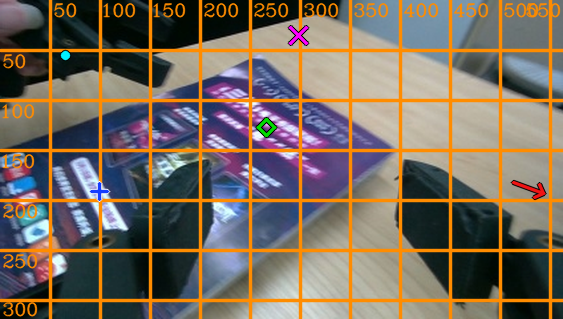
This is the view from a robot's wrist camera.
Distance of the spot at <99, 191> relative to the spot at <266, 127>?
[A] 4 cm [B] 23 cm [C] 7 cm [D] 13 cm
D
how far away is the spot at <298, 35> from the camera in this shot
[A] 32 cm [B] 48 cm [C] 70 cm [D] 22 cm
B
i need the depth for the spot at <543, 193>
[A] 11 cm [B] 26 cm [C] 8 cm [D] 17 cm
B
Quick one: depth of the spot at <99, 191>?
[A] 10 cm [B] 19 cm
B
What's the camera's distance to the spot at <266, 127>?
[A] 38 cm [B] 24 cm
B
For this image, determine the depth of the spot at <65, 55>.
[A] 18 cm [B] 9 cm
A
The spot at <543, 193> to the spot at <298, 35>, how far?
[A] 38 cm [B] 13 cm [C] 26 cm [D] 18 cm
A
